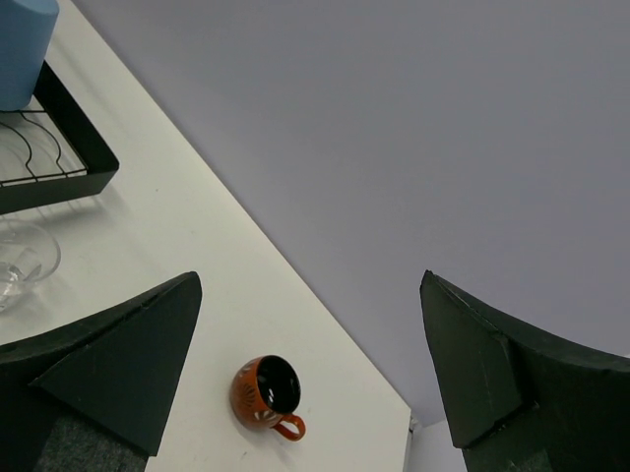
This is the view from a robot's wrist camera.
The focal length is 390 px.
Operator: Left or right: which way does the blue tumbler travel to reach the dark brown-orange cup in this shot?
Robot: right
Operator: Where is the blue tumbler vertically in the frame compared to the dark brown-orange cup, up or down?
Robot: up
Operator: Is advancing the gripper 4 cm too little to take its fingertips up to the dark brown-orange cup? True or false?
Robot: True
